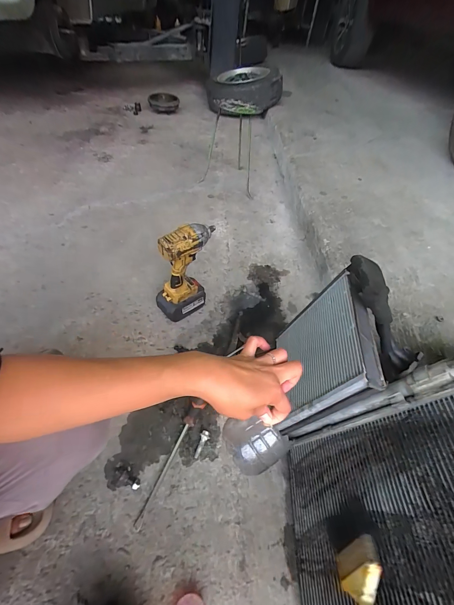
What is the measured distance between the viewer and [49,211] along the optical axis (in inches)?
39.95

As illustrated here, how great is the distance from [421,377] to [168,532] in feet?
1.600

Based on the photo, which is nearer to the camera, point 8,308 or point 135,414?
point 135,414

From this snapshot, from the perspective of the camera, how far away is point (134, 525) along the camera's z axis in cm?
48.7

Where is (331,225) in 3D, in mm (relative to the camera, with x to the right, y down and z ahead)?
(386, -285, 1026)

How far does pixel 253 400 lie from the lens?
0.291 metres

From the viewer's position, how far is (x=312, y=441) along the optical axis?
0.538 metres

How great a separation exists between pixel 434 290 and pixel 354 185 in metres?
0.652

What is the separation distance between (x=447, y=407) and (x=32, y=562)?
662 mm

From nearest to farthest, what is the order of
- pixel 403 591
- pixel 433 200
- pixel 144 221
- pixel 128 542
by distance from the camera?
pixel 403 591 → pixel 128 542 → pixel 144 221 → pixel 433 200

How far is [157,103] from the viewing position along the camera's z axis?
185.5 centimetres

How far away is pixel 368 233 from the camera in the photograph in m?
1.008

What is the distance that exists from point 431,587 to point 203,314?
2.126ft

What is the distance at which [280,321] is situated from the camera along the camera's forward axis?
2.726 feet

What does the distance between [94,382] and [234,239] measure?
34.86 inches

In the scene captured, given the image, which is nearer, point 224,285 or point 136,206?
point 224,285

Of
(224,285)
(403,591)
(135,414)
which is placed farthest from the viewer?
(224,285)

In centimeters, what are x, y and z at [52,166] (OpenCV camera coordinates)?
(-73.9, -57.9, 118.2)

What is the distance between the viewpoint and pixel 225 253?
101.4cm

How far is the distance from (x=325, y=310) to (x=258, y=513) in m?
0.408

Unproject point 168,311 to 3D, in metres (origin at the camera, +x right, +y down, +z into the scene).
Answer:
(-0.156, 0.023, 0.737)

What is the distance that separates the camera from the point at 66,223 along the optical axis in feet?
3.229
